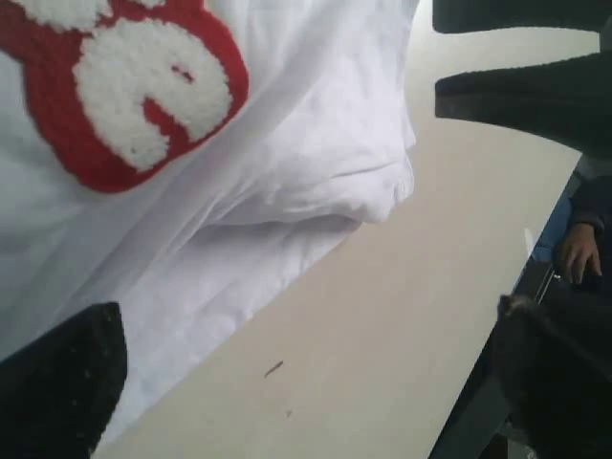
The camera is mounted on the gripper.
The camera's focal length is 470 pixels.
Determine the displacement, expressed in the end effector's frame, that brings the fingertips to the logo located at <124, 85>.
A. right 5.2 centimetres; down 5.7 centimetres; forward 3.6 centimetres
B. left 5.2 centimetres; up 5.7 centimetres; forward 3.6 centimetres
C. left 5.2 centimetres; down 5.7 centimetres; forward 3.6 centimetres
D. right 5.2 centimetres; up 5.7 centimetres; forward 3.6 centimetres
B. left 5.2 centimetres; up 5.7 centimetres; forward 3.6 centimetres
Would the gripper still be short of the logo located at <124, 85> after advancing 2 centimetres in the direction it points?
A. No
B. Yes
B. Yes
